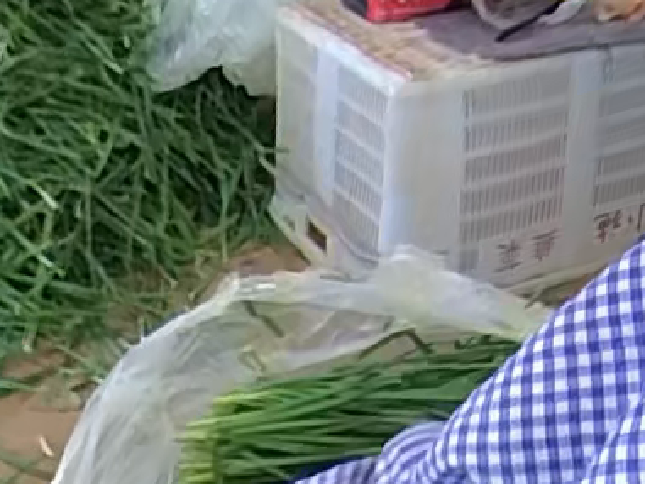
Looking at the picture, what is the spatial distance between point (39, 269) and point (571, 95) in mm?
801

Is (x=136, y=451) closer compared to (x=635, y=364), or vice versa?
(x=635, y=364)

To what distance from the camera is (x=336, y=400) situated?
2.939 ft

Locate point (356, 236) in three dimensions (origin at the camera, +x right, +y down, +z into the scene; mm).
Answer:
(48, -8, 1425)

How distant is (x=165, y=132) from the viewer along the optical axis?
167.9cm

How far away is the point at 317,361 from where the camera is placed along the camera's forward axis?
1.073 m

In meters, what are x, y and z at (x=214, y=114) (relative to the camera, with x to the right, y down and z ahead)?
(-0.190, -0.223, 1.771)

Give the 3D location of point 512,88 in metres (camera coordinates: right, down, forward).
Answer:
(0.239, -0.193, 1.271)

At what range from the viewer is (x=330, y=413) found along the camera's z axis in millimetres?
892

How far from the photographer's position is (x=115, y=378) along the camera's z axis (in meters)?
0.872

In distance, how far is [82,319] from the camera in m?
1.444

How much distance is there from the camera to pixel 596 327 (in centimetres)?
27.8

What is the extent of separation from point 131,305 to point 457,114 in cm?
57.0

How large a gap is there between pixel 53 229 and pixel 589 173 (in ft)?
2.620

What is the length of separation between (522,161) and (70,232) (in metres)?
0.687

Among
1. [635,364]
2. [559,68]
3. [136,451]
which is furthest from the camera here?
[559,68]

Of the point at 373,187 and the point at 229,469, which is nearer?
the point at 229,469

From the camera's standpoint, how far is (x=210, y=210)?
68.13 inches

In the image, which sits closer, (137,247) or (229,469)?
(229,469)

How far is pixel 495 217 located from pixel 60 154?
67.5 cm

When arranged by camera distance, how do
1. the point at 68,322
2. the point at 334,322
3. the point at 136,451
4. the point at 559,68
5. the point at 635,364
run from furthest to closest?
the point at 68,322
the point at 559,68
the point at 334,322
the point at 136,451
the point at 635,364

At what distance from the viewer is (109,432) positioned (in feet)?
2.808

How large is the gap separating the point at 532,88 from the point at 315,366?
481 millimetres
